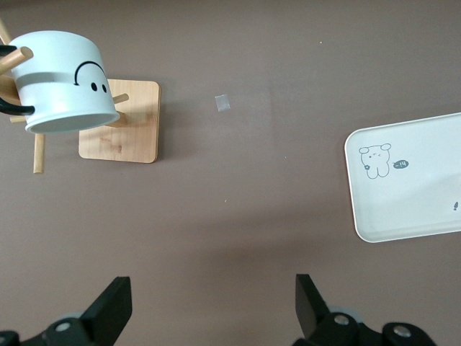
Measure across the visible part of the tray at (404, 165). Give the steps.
Physical size ~ 21.8 cm
Opposite edges: (401, 122), (416, 235)
Size in pixels = sqrt((416 - 401)**2 + (235 - 122)**2) = 114 px
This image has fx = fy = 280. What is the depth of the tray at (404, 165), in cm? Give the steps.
Distance = focal length * physical size / size in pixels = 280 * 21.8 / 114 = 53.5 cm
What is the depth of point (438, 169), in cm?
52.2
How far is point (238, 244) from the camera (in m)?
0.56
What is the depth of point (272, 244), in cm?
55.6
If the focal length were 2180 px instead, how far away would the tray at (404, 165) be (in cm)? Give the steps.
Distance = focal length * physical size / size in pixels = 2180 * 21.8 / 114 = 416.9 cm
